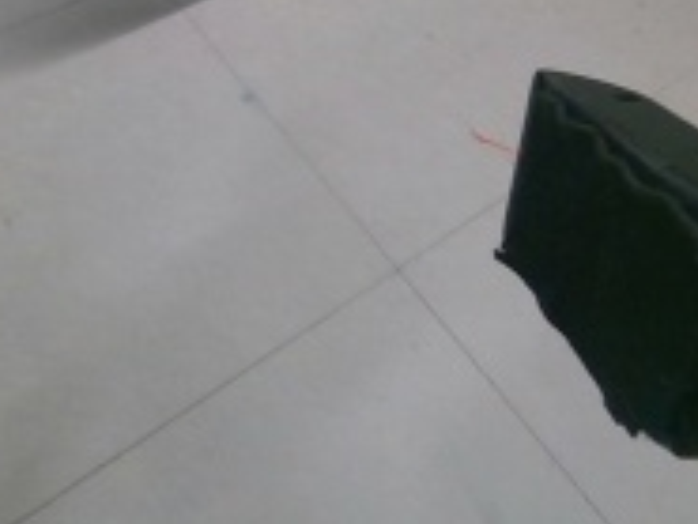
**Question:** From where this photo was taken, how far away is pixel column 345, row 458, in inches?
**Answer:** That's 6.0 inches.

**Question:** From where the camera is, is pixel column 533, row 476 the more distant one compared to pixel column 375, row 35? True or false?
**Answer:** False.

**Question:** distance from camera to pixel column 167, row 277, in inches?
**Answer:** Approximately 6.1 inches.

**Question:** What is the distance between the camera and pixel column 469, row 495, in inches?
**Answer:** That's 6.1 inches.

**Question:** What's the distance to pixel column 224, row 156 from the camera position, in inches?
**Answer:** 6.7 inches.

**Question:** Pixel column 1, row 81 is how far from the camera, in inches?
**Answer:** I'd estimate 6.4 inches.

